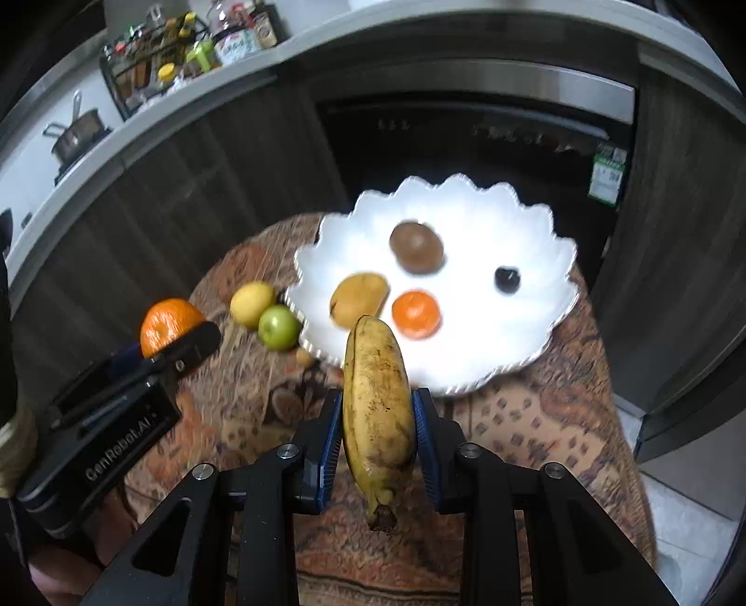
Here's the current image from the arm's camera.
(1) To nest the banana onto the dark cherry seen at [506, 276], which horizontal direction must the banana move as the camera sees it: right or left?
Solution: Right.
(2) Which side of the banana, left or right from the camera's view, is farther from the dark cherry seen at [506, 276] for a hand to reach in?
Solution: Left.
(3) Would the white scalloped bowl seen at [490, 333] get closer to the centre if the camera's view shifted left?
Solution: No.
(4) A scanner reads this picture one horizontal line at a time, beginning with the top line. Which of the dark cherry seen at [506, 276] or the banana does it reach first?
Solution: The dark cherry.
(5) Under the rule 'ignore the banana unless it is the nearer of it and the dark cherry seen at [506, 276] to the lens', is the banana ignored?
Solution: No.
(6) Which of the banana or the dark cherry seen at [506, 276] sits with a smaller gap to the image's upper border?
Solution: The dark cherry.
